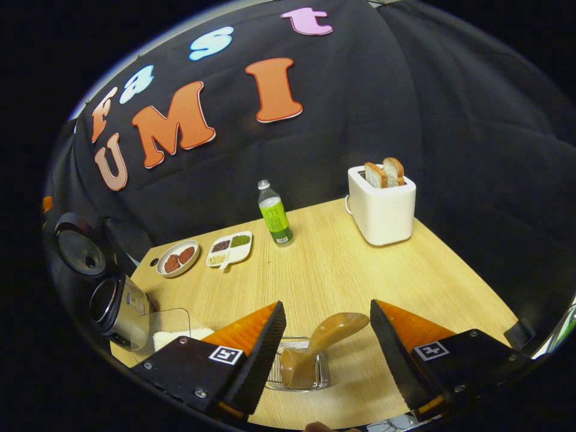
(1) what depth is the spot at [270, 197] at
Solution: about 486 millimetres
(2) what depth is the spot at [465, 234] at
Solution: about 491 millimetres
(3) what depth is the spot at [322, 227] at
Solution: about 578 millimetres
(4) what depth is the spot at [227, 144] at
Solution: about 637 millimetres
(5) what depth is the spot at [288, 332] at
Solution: about 289 millimetres
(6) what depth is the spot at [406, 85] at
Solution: about 489 millimetres
